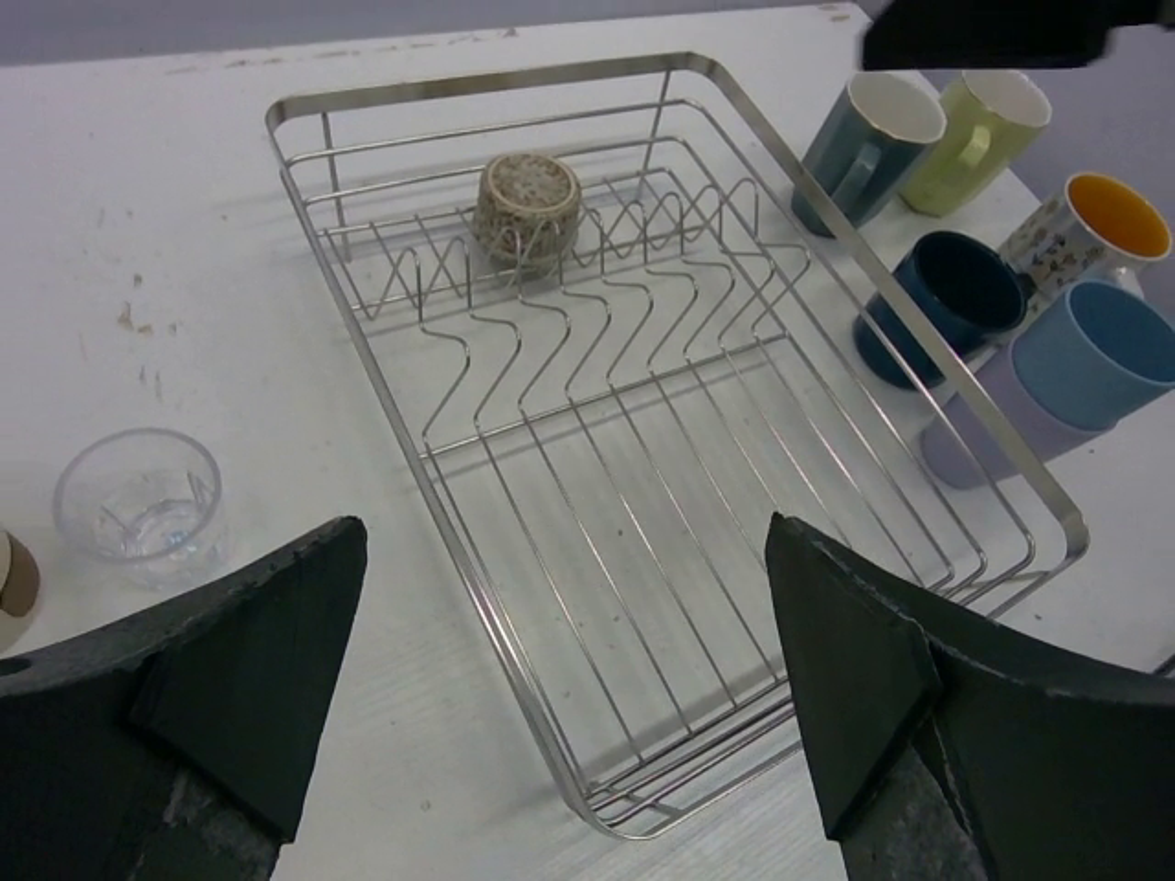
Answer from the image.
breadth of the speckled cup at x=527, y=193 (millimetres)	64
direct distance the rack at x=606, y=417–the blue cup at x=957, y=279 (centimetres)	30
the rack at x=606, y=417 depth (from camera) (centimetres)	47
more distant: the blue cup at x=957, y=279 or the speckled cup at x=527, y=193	blue cup
